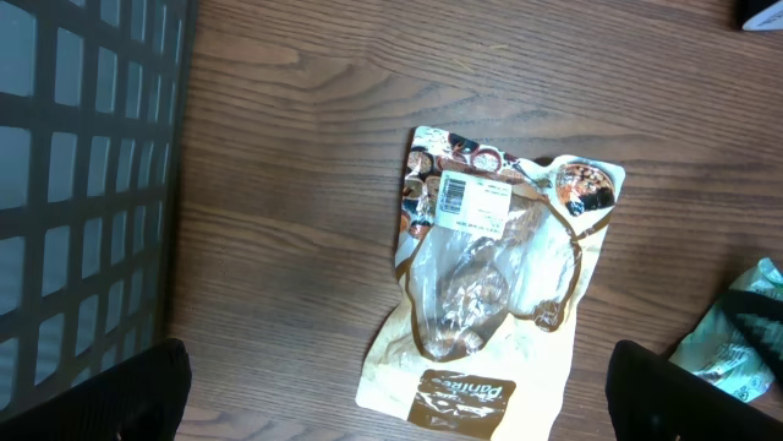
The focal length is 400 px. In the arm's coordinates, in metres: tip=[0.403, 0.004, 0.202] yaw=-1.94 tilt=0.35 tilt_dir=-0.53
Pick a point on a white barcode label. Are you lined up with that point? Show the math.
White barcode label: pixel (474, 197)
Spot straight below the gripper: (375, 236)
Error right in the picture ≈ 0.066 m
Error up in the picture ≈ 0.031 m
Picture right, in the arm's axes = (cos(yaw), sin(yaw)) = (cos(-1.94), sin(-1.94)) = (-0.361, -0.933)
Picture up, in the arm's axes = (-sin(yaw), cos(yaw)) = (0.933, -0.361)
Move = error right × picture right + error up × picture up = 0.066 × (-0.361, -0.933) + 0.031 × (0.933, -0.361) = (0.005, -0.073) m
New position = tip + move = (0.403, 0.004) + (0.005, -0.073) = (0.408, -0.069) m
Distance to move = √(0.005² + (-0.073)²) = 0.073 m
Lined up (within 0.02 m)? 0.073 ≥ 0.02, so no
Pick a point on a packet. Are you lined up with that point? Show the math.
Packet: pixel (504, 221)
Spot straight below the gripper: (375, 236)
Error right in the picture ≈ 0.089 m
Error up in the picture ≈ 0.015 m
Picture right, in the arm's axes = (cos(yaw), sin(yaw)) = (cos(-1.94), sin(-1.94)) = (-0.361, -0.933)
Picture up, in the arm's axes = (-sin(yaw), cos(yaw)) = (0.933, -0.361)
Move = error right × picture right + error up × picture up = 0.089 × (-0.361, -0.933) + 0.015 × (0.933, -0.361) = (-0.018, -0.088) m
New position = tip + move = (0.403, 0.004) + (-0.018, -0.088) = (0.385, -0.084) m
Distance to move = √((-0.018)² + (-0.088)²) = 0.090 m
Lined up (within 0.02 m)? 0.090 ≥ 0.02, so no
